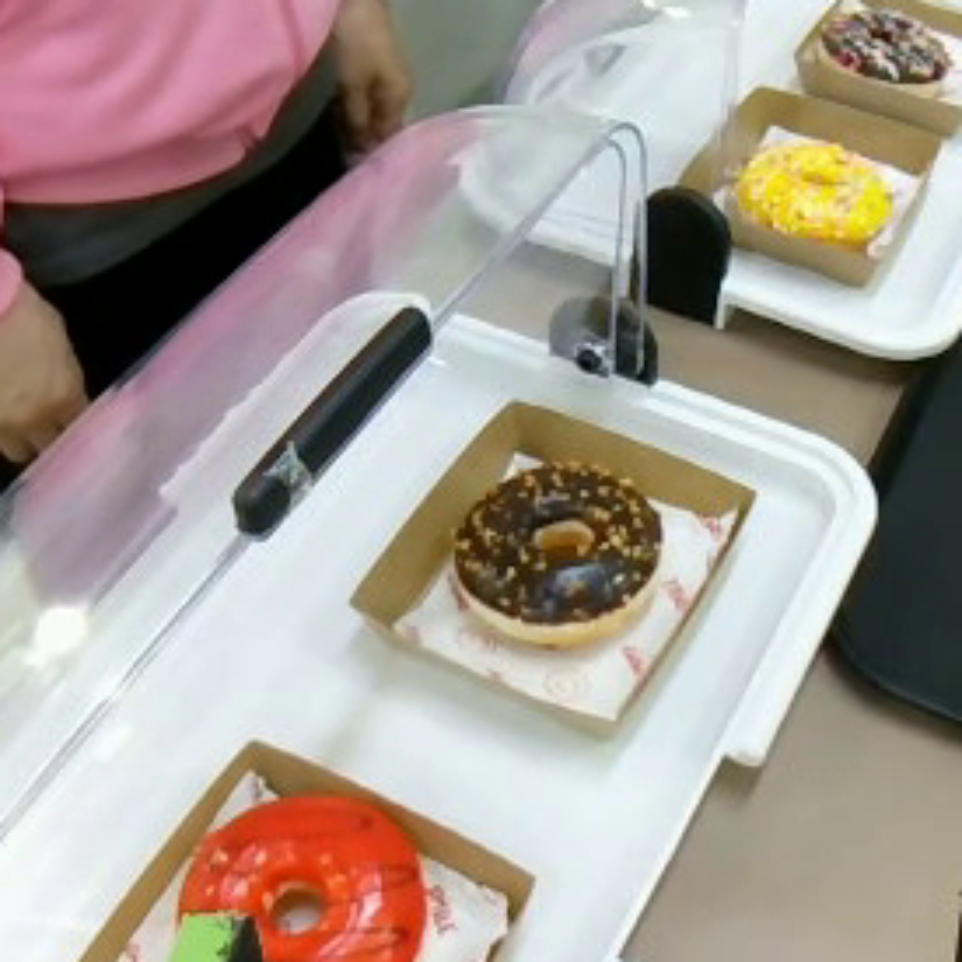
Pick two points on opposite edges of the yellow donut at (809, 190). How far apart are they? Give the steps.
Real size ≈ 9.2 cm
Opposite edges: (738, 175), (889, 205)
Apparent size = √((889 − 738)² + (205 − 175)²) = 154 px
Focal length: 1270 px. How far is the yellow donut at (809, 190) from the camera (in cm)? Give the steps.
Distance = focal length × real size ÷ apparent size = 1270 × 9.2 ÷ 154 = 75.9 cm
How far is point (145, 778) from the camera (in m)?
0.511
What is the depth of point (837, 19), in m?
0.856
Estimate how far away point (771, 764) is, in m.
0.519
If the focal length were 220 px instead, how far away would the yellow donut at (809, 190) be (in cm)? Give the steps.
Distance = focal length × real size ÷ apparent size = 220 × 9.2 ÷ 154 = 13.1 cm
